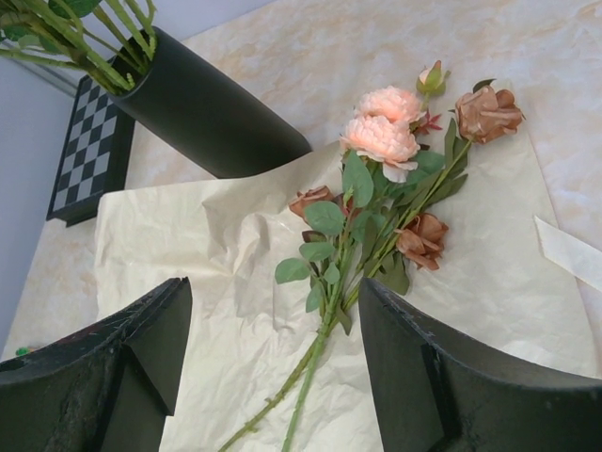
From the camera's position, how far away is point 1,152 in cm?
76.2

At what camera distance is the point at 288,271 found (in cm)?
41.3

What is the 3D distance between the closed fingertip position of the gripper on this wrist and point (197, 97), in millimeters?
237

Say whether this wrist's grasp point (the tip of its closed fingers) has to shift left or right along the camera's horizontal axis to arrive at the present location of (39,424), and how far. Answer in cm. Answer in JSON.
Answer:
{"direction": "left", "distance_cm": 2.6}

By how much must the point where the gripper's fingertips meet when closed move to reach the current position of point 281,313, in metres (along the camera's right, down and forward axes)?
(-0.009, 0.068, 0.270)

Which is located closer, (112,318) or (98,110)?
(112,318)

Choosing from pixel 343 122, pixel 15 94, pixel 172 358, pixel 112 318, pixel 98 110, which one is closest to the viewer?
pixel 112 318

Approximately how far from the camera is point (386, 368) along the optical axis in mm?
111

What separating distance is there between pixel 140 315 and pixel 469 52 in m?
0.420

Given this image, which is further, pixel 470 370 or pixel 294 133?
pixel 294 133

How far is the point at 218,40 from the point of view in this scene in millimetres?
653

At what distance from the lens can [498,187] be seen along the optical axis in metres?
0.352

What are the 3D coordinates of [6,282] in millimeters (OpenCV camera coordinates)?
(-577, 111, 761)

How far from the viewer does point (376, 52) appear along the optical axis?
473 millimetres

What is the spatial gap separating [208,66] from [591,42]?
326 millimetres

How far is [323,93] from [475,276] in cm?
28.0

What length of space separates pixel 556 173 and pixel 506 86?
3.89 inches

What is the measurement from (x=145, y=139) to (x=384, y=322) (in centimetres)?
65.0

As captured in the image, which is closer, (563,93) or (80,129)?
(563,93)

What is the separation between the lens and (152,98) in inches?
12.37

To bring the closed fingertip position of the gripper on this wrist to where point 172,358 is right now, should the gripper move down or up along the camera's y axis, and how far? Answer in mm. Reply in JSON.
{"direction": "down", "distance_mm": 19}

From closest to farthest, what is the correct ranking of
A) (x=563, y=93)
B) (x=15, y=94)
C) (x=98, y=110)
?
(x=563, y=93) < (x=98, y=110) < (x=15, y=94)

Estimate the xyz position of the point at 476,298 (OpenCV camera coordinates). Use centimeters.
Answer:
(14.0, 5.8, 33.2)

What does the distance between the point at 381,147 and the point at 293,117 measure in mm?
188

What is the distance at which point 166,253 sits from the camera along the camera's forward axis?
48.6 centimetres

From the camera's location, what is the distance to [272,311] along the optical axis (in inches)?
16.65

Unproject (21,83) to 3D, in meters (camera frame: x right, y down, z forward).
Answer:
(-0.571, -0.291, 0.798)
